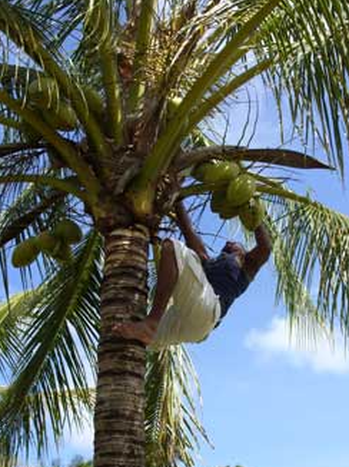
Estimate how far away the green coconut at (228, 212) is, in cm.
482.0
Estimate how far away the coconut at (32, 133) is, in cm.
481.2
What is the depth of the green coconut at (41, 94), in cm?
437.7
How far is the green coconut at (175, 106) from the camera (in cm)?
466.0
